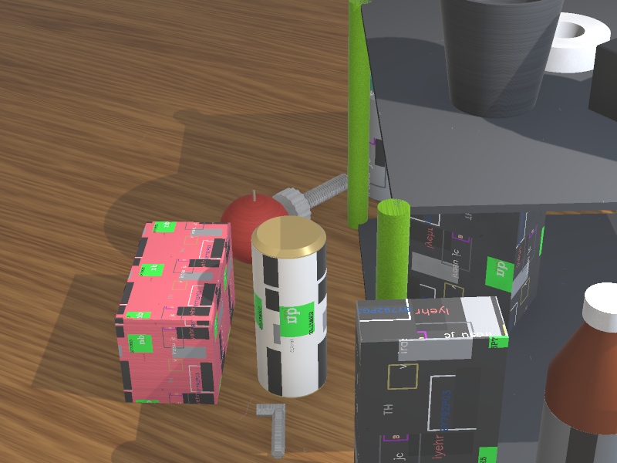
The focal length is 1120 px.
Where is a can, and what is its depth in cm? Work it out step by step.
Pixel: (290, 305)
Opposite edges: (288, 215), (290, 398)
Size in the image = √((290 − 288)² + (398 − 215)²) = 183 px
Actual size ≈ 13.9 cm
Distance from the camera = focal length × actual size ÷ size in the image = 1120 × 13.9 ÷ 183 = 85.1 cm
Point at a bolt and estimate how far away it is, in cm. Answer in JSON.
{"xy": [311, 197], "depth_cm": 104.6}
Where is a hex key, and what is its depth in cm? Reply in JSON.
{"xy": [277, 426], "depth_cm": 80.8}
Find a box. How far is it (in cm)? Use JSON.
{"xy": [177, 313], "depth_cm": 80.4}
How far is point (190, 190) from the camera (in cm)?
110.8
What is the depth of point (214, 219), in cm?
106.2
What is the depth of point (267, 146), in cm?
118.5
